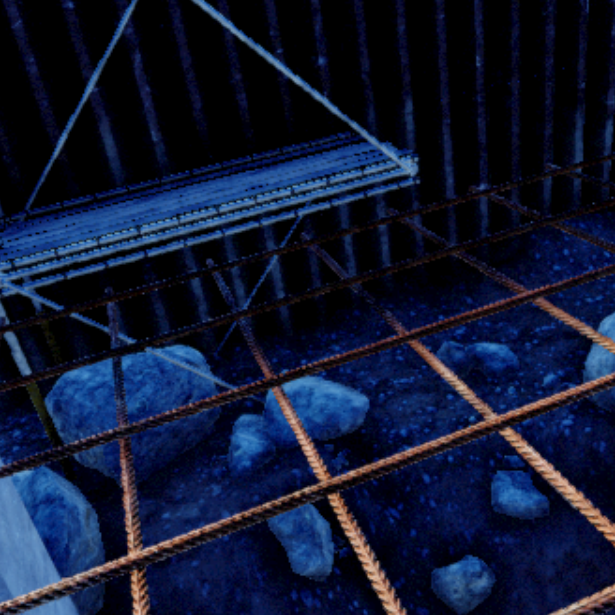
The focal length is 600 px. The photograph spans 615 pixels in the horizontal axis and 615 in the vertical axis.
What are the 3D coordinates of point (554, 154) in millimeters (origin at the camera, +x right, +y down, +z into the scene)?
(3423, -2143, 8349)

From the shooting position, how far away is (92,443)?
1649mm

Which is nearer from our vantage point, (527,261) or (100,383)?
(100,383)

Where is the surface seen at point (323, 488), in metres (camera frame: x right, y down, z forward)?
(0.03, 0.40, 1.37)

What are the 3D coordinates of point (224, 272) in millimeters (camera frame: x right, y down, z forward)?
(-1038, -442, 7373)

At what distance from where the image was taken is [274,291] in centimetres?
765

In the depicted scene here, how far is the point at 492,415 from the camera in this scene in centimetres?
155

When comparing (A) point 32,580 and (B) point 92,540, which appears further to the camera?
(B) point 92,540

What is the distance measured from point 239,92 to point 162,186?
133 cm

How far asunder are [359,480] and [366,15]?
640 centimetres

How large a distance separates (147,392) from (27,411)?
2.30m

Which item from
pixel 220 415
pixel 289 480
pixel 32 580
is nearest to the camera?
pixel 32 580

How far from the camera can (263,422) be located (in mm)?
6128

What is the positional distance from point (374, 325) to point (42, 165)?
4.39m

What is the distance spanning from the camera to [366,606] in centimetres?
527

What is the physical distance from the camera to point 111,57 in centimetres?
602

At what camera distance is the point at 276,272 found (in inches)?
296

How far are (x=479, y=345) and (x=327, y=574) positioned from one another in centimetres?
321

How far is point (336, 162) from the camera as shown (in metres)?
6.10

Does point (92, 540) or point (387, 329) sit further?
point (387, 329)

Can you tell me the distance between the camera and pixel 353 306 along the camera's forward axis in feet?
26.7

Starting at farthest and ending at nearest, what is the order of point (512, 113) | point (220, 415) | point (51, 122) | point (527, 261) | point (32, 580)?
point (527, 261) > point (512, 113) > point (220, 415) > point (51, 122) > point (32, 580)

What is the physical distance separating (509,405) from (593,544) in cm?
145
